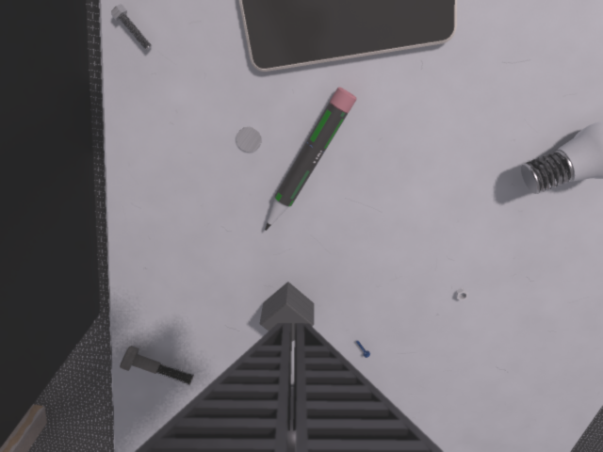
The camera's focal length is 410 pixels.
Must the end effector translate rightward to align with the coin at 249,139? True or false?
false
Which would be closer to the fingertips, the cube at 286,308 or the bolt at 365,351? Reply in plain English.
Pretty sure it's the cube.
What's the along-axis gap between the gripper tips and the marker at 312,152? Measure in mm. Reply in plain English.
The marker at 312,152: 199 millimetres.
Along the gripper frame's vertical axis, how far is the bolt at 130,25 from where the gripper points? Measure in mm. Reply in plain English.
Around 105 millimetres up, I think.
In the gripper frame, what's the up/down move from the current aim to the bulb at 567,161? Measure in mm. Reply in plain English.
Jog 15 millimetres up.
